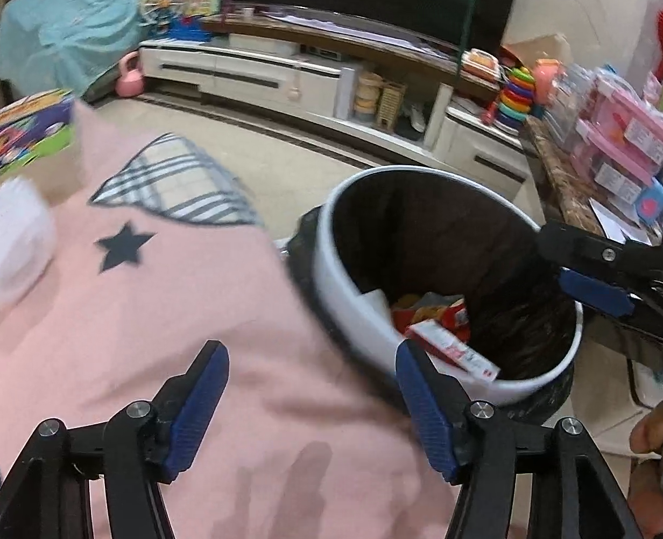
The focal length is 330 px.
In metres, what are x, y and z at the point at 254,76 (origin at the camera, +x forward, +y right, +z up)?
(1.169, -0.303, 0.788)

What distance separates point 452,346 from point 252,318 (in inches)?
6.66

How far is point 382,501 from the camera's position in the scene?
0.128 metres

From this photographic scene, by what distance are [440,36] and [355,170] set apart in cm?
62.9

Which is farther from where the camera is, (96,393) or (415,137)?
(415,137)

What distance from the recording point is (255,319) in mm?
179

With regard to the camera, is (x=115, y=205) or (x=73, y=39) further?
(x=73, y=39)

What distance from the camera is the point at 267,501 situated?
0.396ft

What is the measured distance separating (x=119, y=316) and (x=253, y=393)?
0.091 meters

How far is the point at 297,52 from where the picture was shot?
1.125 metres

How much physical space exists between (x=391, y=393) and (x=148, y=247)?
0.177 meters

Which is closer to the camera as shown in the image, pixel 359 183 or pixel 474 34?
pixel 359 183

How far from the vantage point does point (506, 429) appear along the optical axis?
0.068 m

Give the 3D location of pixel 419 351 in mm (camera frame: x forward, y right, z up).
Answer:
(108, 30, -28)

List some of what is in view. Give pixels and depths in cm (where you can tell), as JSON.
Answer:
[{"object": "pink table cloth", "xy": [120, 337], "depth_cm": 15.6}, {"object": "white ribbed cup", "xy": [4, 242]}, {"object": "colourful box", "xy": [19, 133]}, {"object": "TV cabinet", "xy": [270, 67], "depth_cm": 111.8}]

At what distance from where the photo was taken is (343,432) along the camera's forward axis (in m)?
0.148

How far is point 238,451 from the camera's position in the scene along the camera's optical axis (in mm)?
134

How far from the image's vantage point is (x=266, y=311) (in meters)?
0.182
